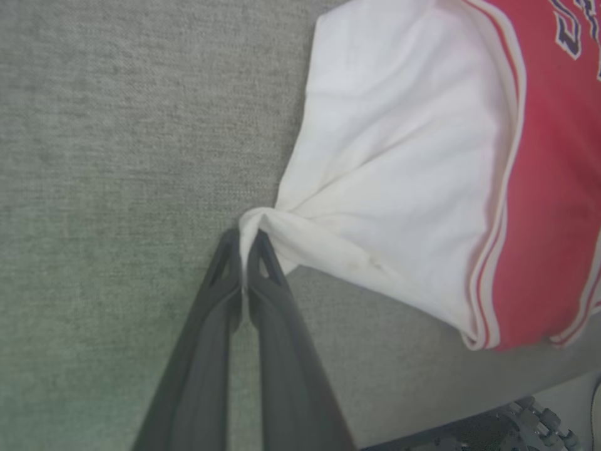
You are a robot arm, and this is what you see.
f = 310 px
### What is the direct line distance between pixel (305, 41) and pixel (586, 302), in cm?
Somewhere around 19.4 centimeters.

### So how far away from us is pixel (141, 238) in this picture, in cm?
The depth is 9.0 centimeters.

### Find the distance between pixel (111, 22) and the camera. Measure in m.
About 0.087 meters from the camera.

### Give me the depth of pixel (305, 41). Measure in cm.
11.4 centimeters, roughly.

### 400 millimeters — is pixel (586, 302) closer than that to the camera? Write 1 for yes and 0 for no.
1

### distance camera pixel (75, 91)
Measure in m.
Close to 0.083 meters.

